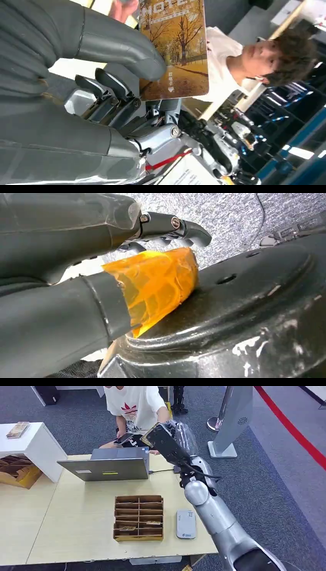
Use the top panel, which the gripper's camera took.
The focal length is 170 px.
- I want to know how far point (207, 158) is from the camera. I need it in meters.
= 1.579
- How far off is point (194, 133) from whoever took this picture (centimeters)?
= 181.8
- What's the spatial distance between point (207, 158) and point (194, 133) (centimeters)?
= 30.8
